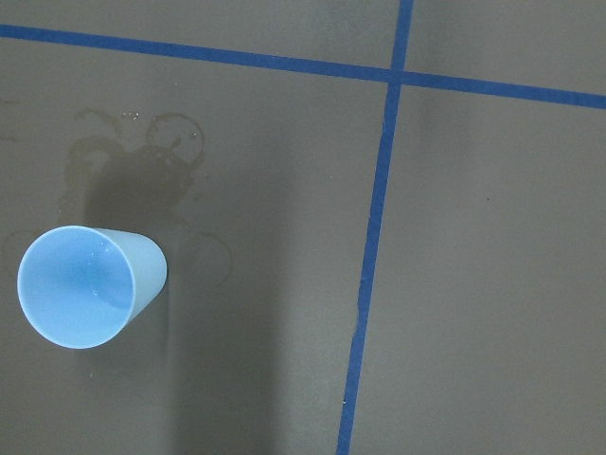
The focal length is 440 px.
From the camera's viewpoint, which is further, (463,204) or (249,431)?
(249,431)

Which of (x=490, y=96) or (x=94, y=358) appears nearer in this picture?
(x=490, y=96)

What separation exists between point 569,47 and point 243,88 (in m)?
0.247

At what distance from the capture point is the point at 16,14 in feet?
1.157

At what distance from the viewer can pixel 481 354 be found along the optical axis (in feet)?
1.122

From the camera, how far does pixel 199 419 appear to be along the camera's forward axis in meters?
0.361

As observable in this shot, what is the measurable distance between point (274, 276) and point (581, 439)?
10.76 inches

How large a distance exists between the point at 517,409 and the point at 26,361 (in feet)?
1.328

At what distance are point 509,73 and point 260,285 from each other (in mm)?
251

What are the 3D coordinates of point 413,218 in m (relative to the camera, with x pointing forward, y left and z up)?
(0.340, -0.085, 0.006)

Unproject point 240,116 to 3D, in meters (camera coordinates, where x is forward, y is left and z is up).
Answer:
(0.344, 0.050, 0.086)

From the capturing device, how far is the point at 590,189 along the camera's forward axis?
329 millimetres

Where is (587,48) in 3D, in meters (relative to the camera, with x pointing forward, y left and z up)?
(0.323, -0.212, 0.132)

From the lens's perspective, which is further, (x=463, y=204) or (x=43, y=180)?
(x=43, y=180)

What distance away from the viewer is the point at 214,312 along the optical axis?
13.95 inches

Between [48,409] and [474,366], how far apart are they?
13.96 inches

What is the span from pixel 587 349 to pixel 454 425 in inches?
4.64

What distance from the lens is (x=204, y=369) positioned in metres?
0.358

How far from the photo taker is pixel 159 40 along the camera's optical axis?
0.346m

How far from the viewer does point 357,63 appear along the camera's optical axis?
1.102ft

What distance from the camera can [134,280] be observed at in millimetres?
276
